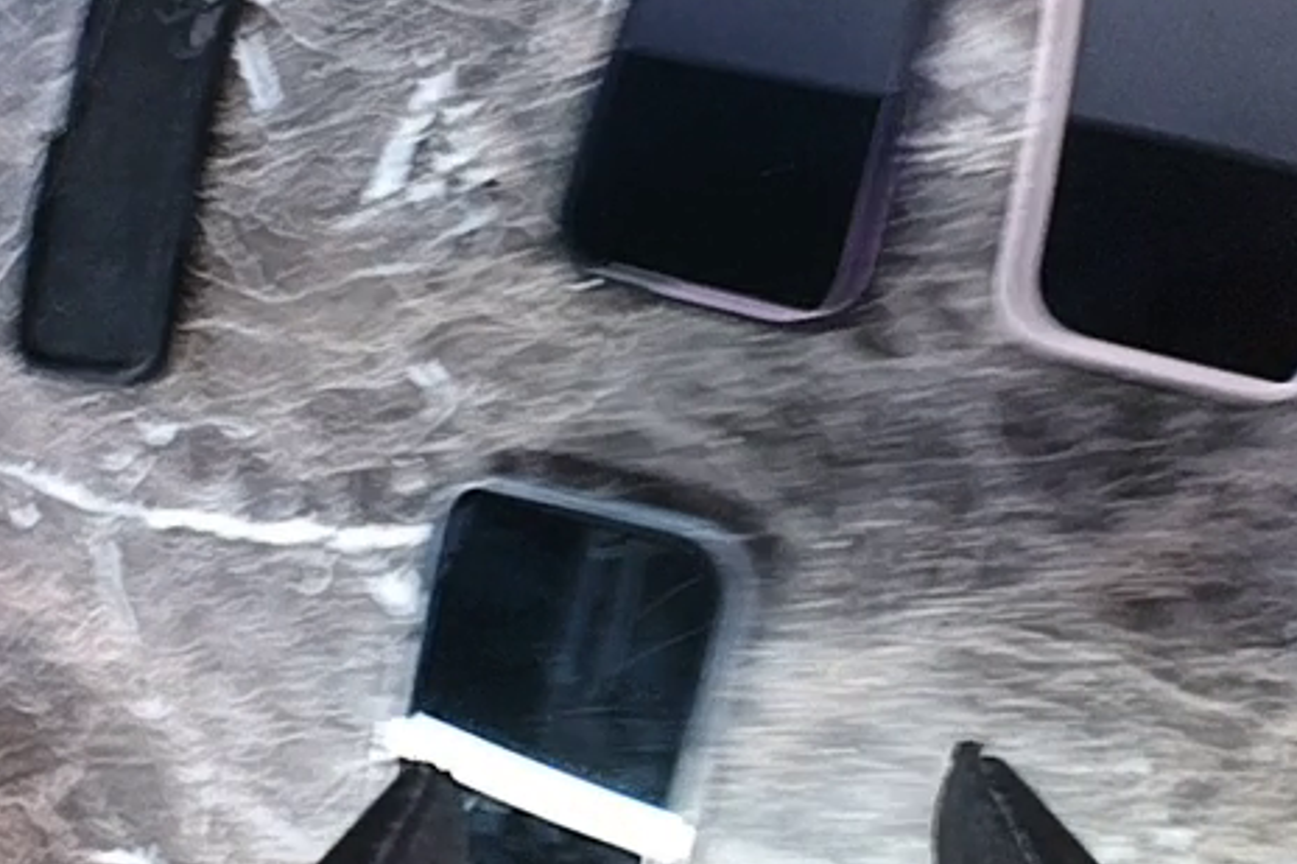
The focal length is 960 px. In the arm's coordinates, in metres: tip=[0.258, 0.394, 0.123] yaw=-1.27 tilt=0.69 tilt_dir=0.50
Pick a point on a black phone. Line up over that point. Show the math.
Black phone: pixel (116, 216)
Spot straight below the gripper: (788, 675)
Error right in the image ≈ -0.207 m
Error up in the image ≈ 0.124 m
Image right, in the arm's axes = (cos(yaw), sin(yaw)) = (cos(-1.27), sin(-1.27)) = (0.296, -0.955)
Image up, in the arm's axes = (-sin(yaw), cos(yaw)) = (0.955, 0.296)
Move = error right × image right + error up × image up = -0.207 × (0.296, -0.955) + 0.124 × (0.955, 0.296) = (0.057, 0.234) m
New position = tip + move = (0.258, 0.394) + (0.057, 0.234) = (0.315, 0.628) m
Distance to move = √(0.057² + 0.234²) = 0.241 m
Lined up already (within 0.02 m)? 0.241 ≥ 0.02, so no
